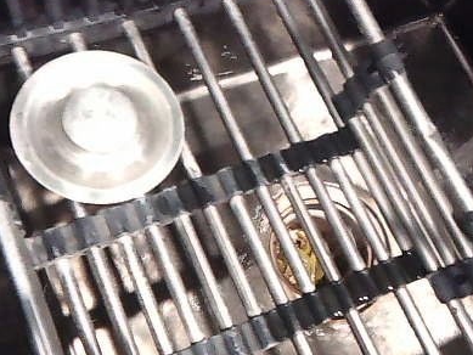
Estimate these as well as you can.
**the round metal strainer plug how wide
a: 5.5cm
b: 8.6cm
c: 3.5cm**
b

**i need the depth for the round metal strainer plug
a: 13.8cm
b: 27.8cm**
b

